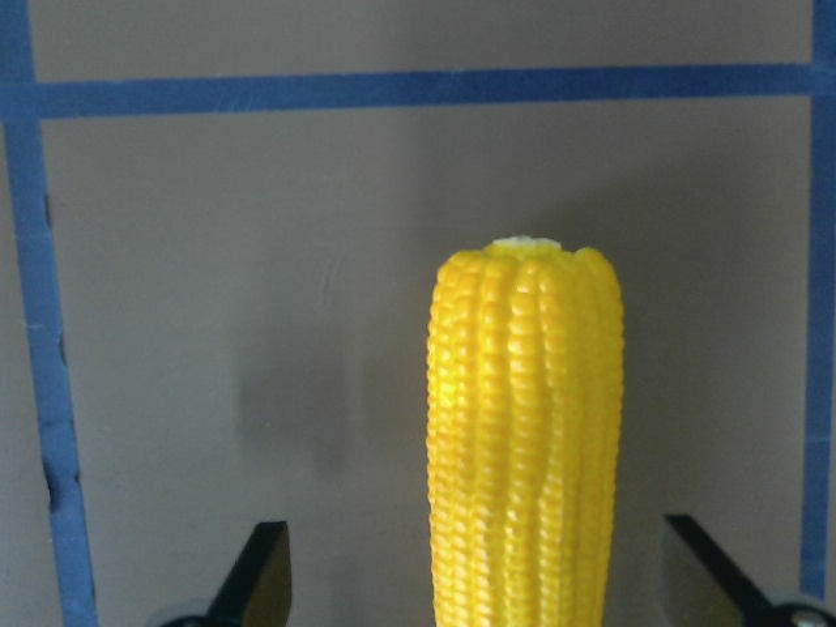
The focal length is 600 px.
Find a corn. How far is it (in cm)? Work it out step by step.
Position in the image: (527, 345)
Endpoints: (427, 432), (618, 432)
Apparent span = 618 - 427 = 191 px
Actual span ≈ 4.9 cm
Depth = focal length * actual span / apparent span = 600 * 4.9 / 191 = 15.4 cm
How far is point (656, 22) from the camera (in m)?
0.18
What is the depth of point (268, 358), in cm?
18.0
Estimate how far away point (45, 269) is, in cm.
17.1
